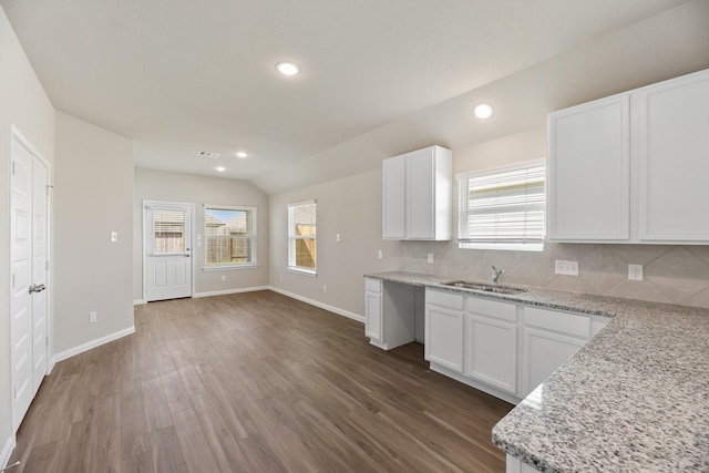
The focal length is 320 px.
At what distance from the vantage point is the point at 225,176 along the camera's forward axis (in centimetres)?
691

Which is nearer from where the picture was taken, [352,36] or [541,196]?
[352,36]

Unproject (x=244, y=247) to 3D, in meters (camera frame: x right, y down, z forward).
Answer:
(-2.62, 0.26, 7.50)

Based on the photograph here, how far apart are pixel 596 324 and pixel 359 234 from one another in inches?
130

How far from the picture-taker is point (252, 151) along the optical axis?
4871 mm

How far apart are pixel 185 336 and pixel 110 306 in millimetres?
980

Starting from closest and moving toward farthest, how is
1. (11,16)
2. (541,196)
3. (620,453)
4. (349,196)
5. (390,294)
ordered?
(620,453) → (11,16) → (541,196) → (390,294) → (349,196)

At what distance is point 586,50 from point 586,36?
14 cm

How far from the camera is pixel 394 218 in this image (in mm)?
3914

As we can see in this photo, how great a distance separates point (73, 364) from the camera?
3314 millimetres

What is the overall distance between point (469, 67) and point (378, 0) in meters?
0.97

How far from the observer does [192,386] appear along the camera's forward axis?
2869mm

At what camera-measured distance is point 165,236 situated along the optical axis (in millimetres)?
6406

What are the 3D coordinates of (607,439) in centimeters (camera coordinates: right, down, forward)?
(58, 47, 73)

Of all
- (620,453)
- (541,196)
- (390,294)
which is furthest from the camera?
(390,294)

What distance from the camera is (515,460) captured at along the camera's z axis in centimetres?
79

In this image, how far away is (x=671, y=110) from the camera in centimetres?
198

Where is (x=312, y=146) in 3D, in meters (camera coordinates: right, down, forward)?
(-0.60, -1.30, 4.57)

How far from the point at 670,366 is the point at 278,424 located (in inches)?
88.1

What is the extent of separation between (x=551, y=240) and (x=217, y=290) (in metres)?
6.47

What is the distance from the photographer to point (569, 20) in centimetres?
188

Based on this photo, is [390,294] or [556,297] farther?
[390,294]

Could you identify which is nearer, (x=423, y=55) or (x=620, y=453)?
(x=620, y=453)
